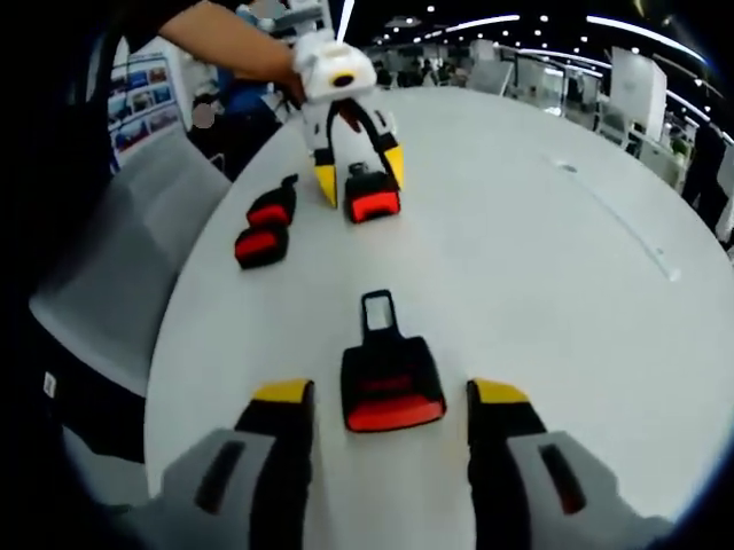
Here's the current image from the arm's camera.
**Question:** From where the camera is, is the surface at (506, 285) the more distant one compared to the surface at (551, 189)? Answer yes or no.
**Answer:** no

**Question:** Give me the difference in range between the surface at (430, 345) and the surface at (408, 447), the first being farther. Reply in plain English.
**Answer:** Measured from the camera, the surface at (430, 345) sits behind the surface at (408, 447) by 3.8 centimeters.

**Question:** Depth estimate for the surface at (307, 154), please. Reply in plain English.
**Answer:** Looking through the camera, the surface at (307, 154) is about 43.0 centimeters away.

